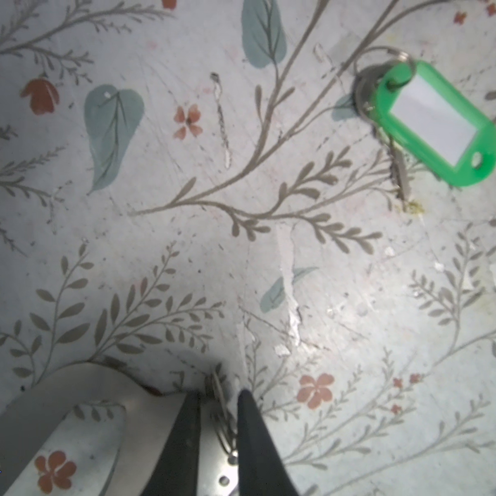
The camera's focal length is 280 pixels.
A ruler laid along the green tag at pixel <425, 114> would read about 2 inches.
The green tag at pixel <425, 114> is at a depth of 4 inches.
